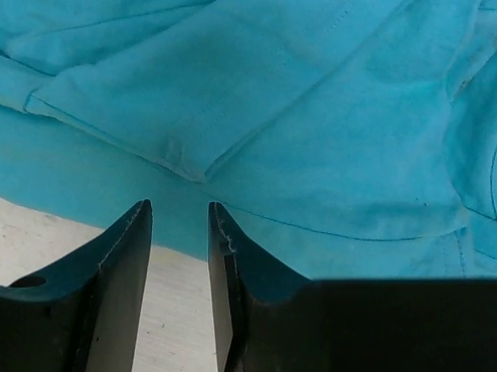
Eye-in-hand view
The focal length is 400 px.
If the hand keeps moving straight where it points, how far until the fingertips are level with the teal cloth at pixel <310, 75> in inches? Just the number.
2.0
Is the closest approach of the TCP's axis to the teal cloth at pixel <310, 75> within 1.1in? Yes or no?
no
